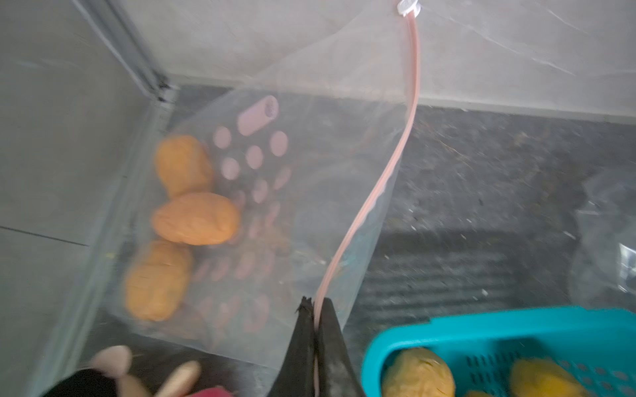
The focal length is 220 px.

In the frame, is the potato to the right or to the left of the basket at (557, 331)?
left

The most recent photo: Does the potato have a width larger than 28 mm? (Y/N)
Y

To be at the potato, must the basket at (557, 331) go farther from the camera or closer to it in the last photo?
farther

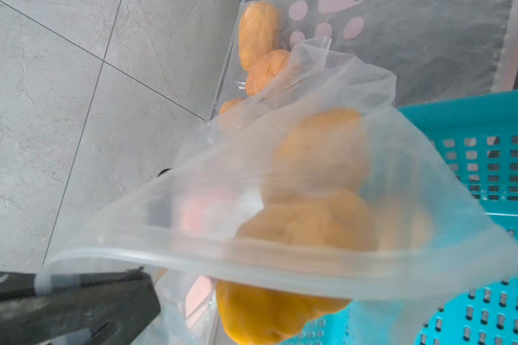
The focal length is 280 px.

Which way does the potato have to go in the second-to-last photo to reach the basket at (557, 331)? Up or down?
down

